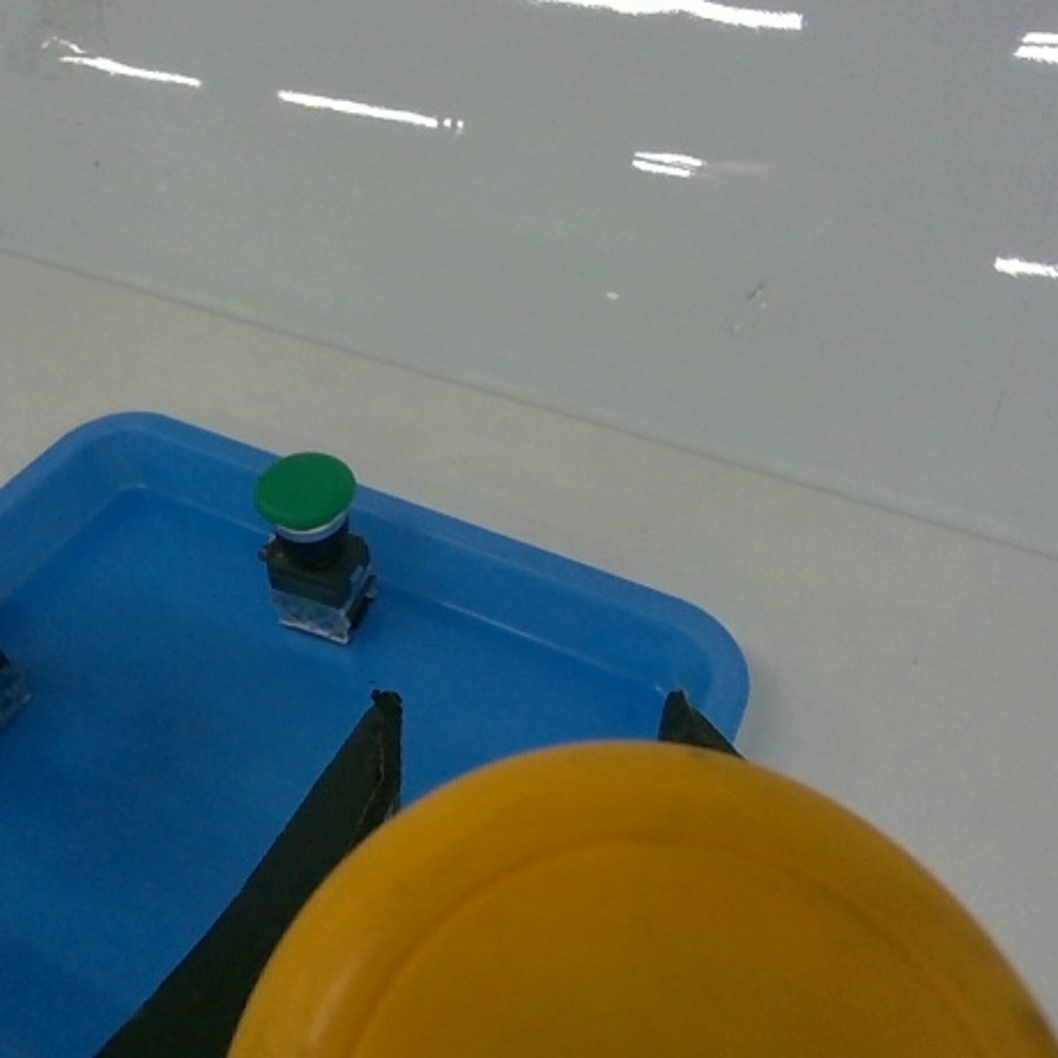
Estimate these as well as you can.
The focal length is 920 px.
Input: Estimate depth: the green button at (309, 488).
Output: approx. 33.9 centimeters
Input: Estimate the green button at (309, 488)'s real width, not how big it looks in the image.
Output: approx. 3.6 centimeters
